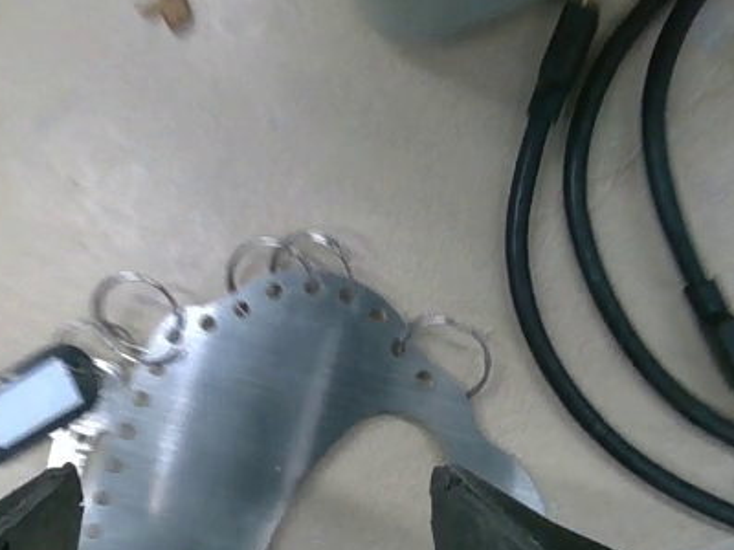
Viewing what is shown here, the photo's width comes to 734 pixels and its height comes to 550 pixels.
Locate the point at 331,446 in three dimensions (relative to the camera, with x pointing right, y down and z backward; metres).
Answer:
(-0.010, 0.044, -0.205)

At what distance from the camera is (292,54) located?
0.708ft

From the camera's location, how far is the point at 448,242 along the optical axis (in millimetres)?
209

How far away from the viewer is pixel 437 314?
0.678 ft

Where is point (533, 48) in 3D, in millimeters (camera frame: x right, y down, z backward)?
(41, -57, -211)

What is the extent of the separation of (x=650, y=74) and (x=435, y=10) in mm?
56

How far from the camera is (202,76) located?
21.7 cm

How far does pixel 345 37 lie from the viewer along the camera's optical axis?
0.215 m

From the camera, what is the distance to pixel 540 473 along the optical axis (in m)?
0.202

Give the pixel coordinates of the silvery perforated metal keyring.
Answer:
[210, 433]

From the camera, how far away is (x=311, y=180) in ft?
0.696

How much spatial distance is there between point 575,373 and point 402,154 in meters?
0.070

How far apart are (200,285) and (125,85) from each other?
0.197ft

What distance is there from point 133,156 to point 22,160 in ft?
0.108

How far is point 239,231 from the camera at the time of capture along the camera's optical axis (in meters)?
0.212
